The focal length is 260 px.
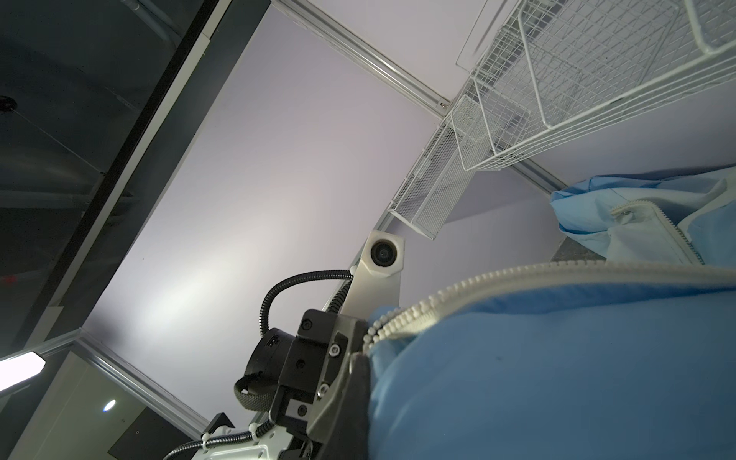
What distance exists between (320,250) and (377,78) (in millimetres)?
443

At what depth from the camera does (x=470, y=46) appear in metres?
0.427

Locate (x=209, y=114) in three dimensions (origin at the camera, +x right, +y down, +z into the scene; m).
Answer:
(-0.430, -0.267, 0.683)

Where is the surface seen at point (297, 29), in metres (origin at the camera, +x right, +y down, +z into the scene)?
(-0.193, -0.467, 0.668)

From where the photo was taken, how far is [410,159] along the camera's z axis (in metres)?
0.660

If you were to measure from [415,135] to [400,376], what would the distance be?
25.31 inches

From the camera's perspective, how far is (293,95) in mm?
671

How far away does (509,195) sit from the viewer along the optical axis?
0.662 metres

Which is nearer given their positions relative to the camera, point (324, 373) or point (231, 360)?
point (324, 373)

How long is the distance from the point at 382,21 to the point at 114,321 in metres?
0.980

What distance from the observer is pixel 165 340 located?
0.691m

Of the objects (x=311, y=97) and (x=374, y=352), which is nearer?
(x=374, y=352)

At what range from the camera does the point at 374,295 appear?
20.2 centimetres

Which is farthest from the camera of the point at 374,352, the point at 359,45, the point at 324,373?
the point at 359,45

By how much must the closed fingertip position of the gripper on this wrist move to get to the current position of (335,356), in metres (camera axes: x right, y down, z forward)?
(-0.021, 0.027, 0.063)

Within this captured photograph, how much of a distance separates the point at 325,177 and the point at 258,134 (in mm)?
209

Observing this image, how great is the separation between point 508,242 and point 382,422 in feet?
2.299

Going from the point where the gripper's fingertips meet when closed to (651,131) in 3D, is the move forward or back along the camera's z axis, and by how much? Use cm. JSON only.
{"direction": "forward", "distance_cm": 28.9}

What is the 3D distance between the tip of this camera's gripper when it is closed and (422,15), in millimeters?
536

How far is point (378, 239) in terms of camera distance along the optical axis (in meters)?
0.211

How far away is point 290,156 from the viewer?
674mm

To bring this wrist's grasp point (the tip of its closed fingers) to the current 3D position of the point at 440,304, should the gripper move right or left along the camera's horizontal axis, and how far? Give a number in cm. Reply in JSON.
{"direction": "right", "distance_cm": 2.5}

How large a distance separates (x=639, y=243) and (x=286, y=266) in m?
0.696

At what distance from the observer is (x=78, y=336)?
0.678 m

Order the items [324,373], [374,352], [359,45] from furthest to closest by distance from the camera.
1. [359,45]
2. [324,373]
3. [374,352]

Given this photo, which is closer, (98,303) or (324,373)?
(324,373)

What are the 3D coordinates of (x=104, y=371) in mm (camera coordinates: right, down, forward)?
(-693, 365, 666)
